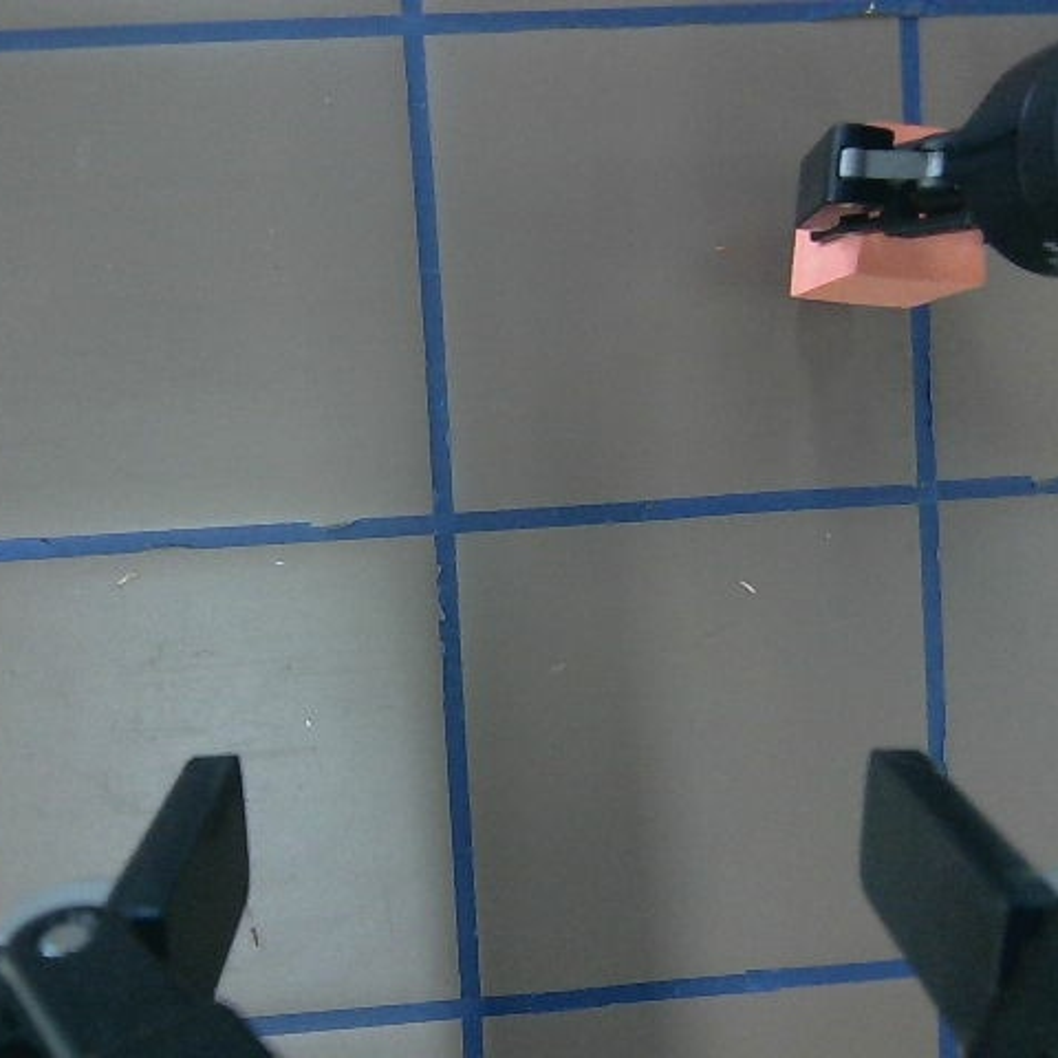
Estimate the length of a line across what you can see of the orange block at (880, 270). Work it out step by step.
Actual size ≈ 7.7 cm
Edge pixels: (792, 270), (984, 270)
Apparent size = 984 − 792 = 192 px
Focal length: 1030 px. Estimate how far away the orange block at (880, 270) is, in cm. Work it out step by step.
Depth = focal length × actual size / apparent size = 1030 × 7.7 / 192 = 41.3 cm
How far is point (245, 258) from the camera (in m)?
0.489
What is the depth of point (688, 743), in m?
0.507
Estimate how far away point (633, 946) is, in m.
0.508
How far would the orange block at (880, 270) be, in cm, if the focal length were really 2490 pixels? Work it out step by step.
Depth = focal length × actual size / apparent size = 2490 × 7.7 / 192 = 99.9 cm
